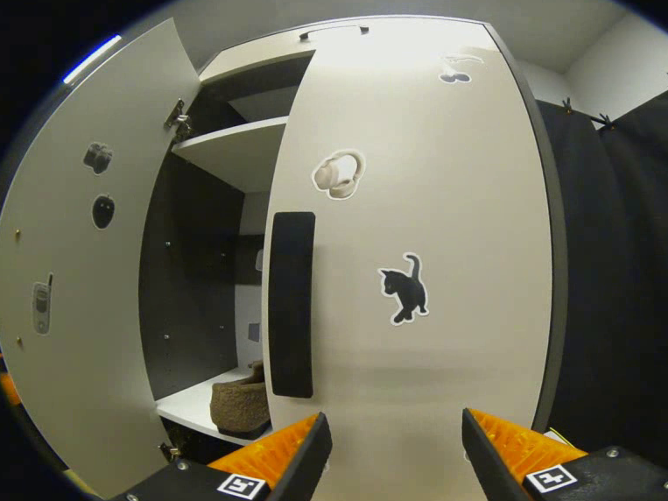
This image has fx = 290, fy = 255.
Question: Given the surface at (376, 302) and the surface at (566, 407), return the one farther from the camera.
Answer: the surface at (566, 407)

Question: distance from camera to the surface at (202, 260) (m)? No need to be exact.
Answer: 0.50 m

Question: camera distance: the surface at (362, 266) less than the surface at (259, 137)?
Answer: yes

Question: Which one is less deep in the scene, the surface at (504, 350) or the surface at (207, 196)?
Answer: the surface at (504, 350)

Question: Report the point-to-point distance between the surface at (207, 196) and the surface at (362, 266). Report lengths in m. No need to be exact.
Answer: 0.43 m

